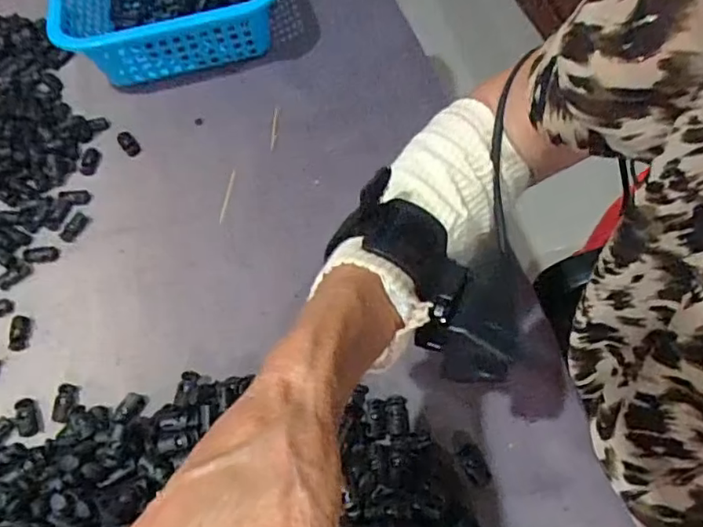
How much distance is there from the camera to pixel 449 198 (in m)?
0.307

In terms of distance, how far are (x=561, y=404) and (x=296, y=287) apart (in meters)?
0.221

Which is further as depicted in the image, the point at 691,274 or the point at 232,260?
the point at 232,260

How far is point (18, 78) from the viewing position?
2.156ft

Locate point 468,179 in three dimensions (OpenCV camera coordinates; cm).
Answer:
(6.1, -4.3, 31.7)

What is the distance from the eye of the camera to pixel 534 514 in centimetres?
38.4

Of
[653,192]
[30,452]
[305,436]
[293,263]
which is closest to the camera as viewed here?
[305,436]

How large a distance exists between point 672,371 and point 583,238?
2.699ft

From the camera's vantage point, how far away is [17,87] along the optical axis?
64.9 centimetres

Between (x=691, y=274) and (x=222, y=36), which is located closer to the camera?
(x=691, y=274)

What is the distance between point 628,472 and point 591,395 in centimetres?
10.1

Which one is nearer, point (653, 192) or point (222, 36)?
point (653, 192)

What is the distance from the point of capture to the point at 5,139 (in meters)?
0.590

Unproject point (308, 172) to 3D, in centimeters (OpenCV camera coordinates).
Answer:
(-3.9, -8.4, 56.4)

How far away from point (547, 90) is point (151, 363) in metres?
0.345

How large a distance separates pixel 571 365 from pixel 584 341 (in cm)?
2.9

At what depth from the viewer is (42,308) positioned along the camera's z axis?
1.685 feet

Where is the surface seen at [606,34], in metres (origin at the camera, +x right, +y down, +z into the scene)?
(0.111, -0.099, 0.262)

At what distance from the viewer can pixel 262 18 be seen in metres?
0.597

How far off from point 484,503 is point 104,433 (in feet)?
0.856

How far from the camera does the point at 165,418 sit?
425mm

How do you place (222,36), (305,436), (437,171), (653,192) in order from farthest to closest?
1. (222,36)
2. (437,171)
3. (653,192)
4. (305,436)

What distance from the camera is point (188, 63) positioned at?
2.087 ft
